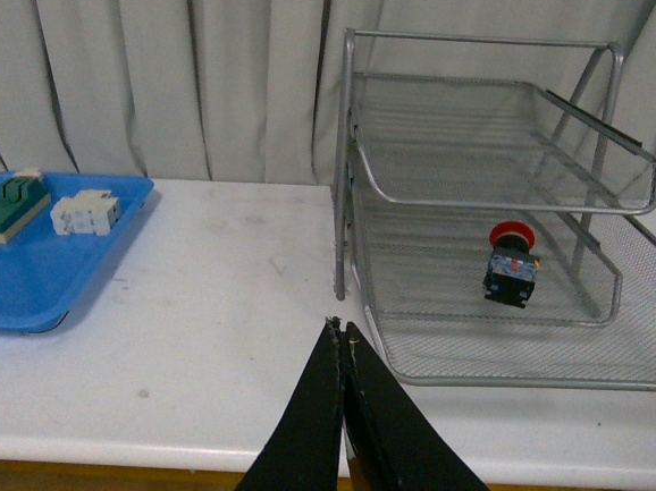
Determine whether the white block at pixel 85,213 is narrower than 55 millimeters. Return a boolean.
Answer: False
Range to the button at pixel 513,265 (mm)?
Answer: 387 millimeters
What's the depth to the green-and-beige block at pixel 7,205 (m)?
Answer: 0.600 meters
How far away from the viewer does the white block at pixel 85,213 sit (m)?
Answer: 0.582 meters
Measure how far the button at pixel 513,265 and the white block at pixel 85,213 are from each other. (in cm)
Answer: 49.9 centimeters
